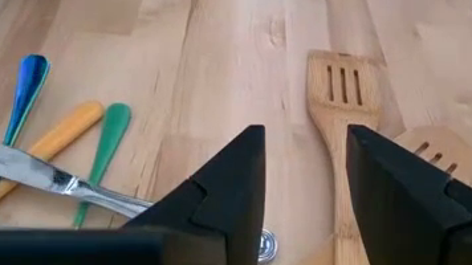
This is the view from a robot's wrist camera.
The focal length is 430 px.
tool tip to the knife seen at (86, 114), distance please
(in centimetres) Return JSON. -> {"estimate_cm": 23.5}
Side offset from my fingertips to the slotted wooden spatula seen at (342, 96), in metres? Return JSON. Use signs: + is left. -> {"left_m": -0.050}
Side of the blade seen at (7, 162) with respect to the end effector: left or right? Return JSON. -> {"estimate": "left"}
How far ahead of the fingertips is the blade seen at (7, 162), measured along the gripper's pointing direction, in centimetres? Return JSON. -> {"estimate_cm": 12.6}
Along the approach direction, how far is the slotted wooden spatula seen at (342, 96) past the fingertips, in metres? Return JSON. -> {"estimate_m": 0.230}
